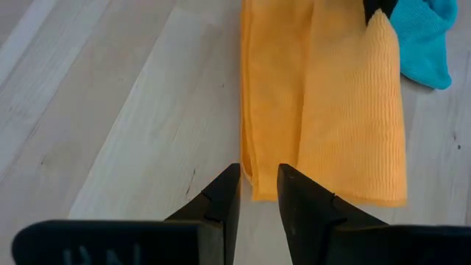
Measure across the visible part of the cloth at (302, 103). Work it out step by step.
Physical span: about 12.2 cm
Endpoints: (241, 103), (401, 103)
Span in the image = 401 - 241 = 160 px
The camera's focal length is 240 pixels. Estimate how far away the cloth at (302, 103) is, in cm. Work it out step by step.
Depth = focal length * physical span / span in the image = 240 * 12.2 / 160 = 18.3 cm
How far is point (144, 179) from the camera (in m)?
0.189
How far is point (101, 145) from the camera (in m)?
0.185
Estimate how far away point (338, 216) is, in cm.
6.1
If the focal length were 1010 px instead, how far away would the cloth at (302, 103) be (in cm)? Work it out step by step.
Depth = focal length * physical span / span in the image = 1010 * 12.2 / 160 = 77.0 cm
